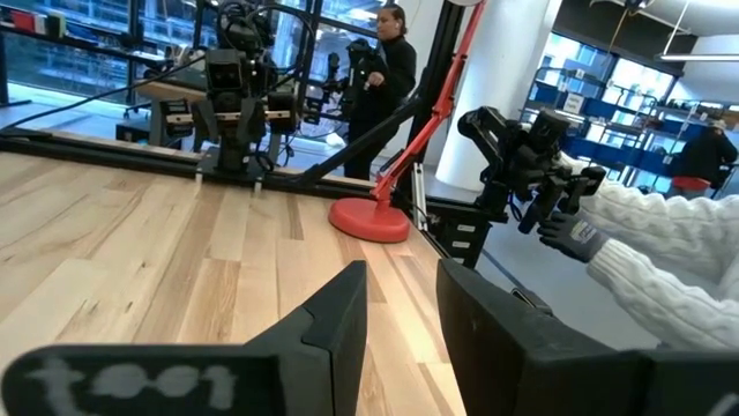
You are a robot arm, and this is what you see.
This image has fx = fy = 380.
Input: Camera-to-point <522, 56> range, in metres?
Output: about 3.74 metres
Input: I need to know: is point <505, 313> over 0.1 metres from the camera? Return a boolean.
Output: false
Input: Camera distance of point <263, 120>, in metres?
Output: about 0.56 metres
Input: Need the closer of point <501, 43> and point <617, 86> to the camera.
Output: point <501, 43>
Input: distance camera point <56, 19>
Measure in metres.
Output: about 3.52 metres
Input: Compute the depth of point <595, 126> in camera coordinates. Measure in metres.
Output: about 4.49 metres
Input: how far apart point <263, 120> and point <595, 126>
Measure in metres.
Output: about 4.95 metres
